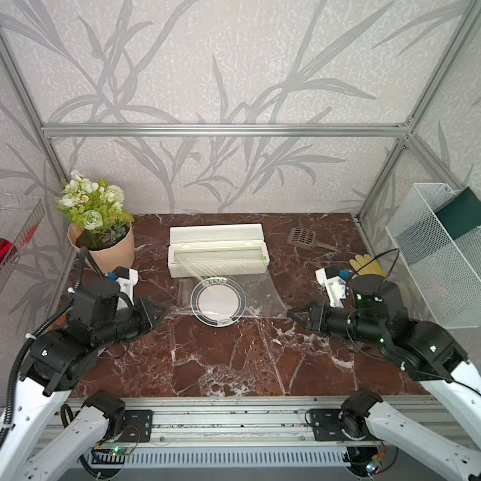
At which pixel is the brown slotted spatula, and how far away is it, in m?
(297, 236), 1.147 m
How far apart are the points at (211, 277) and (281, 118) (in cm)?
56.9
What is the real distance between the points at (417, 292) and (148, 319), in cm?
70.1
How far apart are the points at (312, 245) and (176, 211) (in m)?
0.570
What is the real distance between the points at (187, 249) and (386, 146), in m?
0.783
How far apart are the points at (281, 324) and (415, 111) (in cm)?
78.4
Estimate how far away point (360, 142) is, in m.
1.026
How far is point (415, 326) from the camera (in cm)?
48.1
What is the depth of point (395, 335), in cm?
47.4
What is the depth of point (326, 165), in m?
1.106
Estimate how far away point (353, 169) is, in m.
1.112
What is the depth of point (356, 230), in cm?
119.8
